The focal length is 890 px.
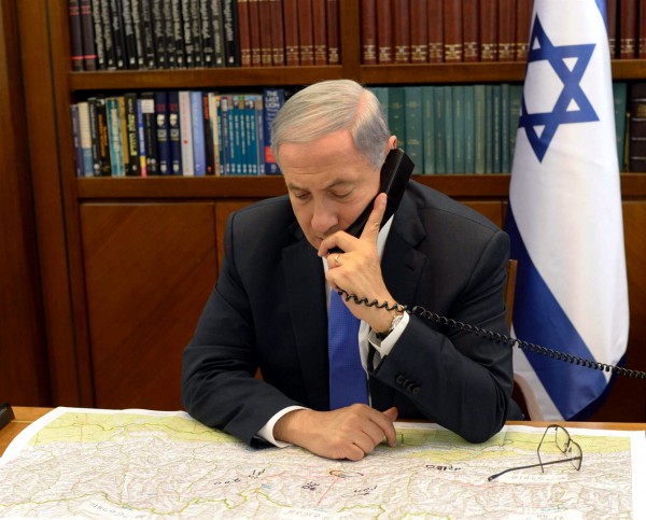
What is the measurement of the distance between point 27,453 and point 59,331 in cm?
203

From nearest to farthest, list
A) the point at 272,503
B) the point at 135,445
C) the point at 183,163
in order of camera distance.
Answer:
1. the point at 272,503
2. the point at 135,445
3. the point at 183,163

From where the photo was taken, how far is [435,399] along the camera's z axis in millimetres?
1625

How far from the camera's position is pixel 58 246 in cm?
344

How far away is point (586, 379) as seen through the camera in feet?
9.23

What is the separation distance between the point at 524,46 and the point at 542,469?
1.98 meters

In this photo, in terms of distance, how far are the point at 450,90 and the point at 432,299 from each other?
4.91 feet

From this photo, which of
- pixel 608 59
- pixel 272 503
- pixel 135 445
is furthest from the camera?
pixel 608 59

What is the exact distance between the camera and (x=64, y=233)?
3.43 meters

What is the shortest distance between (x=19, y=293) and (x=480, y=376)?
229cm

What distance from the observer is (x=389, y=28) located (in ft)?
10.2

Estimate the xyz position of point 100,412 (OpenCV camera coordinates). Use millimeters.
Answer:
(-434, 299, 1734)

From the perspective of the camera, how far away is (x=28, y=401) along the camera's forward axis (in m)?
3.54

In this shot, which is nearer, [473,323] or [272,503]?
[272,503]

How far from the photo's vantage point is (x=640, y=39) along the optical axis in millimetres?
3012

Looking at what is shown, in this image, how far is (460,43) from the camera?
3090 millimetres

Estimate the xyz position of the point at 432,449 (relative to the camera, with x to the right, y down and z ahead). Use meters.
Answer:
(0.19, 0.33, 1.55)

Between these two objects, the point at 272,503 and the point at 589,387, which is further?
the point at 589,387

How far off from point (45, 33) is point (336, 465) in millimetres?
2376

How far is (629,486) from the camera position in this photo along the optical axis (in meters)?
1.35

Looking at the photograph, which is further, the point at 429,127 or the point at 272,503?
the point at 429,127

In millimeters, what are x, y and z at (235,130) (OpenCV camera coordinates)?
(-321, -473, 3250)

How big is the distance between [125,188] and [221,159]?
385mm
